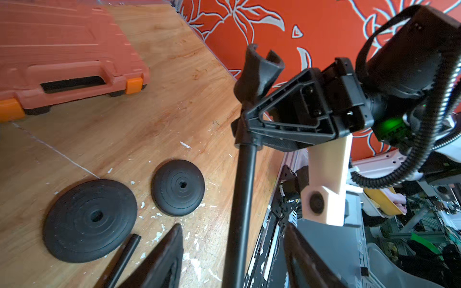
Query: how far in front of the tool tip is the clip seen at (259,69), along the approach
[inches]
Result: The clip seen at (259,69) is 3.4 inches ahead.
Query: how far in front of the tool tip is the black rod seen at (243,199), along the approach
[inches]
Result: The black rod seen at (243,199) is 1.3 inches ahead.
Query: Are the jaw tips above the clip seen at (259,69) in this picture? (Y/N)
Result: N.
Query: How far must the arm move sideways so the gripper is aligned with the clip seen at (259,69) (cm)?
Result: About 2.2 centimetres right, I think.
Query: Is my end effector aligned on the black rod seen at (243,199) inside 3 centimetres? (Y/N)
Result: Y
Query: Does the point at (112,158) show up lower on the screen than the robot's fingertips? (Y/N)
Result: N.
